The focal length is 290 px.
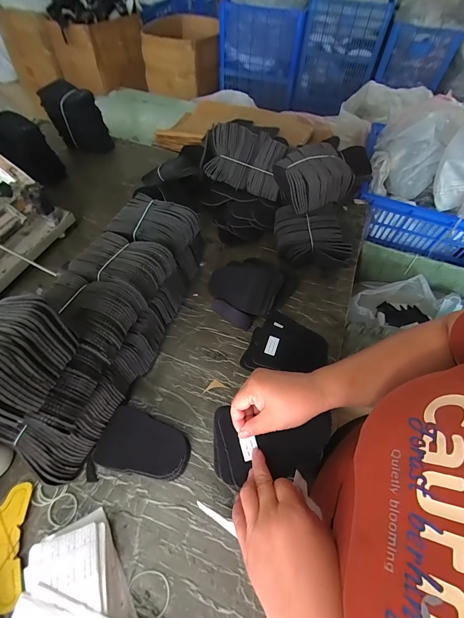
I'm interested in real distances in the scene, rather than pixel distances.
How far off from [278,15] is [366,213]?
1.586 m

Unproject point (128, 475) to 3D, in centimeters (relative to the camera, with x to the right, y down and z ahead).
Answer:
(-16.9, 27.2, 46.7)

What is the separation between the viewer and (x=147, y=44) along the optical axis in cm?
188.0

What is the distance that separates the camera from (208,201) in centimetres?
78.5

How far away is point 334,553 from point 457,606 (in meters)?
0.114

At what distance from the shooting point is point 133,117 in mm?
1331

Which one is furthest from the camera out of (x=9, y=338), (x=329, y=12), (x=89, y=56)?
(x=89, y=56)

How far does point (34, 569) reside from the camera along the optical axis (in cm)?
37.0

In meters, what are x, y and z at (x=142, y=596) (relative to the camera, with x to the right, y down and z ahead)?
(-0.122, 0.391, 0.388)

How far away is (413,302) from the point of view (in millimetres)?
934

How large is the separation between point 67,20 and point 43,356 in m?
2.682

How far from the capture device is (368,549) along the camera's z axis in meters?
0.204

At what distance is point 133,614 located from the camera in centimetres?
37.7

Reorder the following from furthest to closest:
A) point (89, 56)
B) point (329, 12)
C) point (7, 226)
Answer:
point (89, 56)
point (329, 12)
point (7, 226)

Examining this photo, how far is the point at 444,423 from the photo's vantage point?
21.0cm

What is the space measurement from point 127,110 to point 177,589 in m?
1.650

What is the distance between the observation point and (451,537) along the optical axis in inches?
6.87

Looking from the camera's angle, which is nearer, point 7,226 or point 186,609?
point 186,609

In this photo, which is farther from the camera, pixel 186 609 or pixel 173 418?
pixel 173 418

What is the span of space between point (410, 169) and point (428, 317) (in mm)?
446

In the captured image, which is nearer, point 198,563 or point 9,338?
point 9,338

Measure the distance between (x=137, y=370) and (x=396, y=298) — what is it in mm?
842

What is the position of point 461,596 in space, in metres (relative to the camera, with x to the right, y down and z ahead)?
(0.127, 0.159, 0.158)
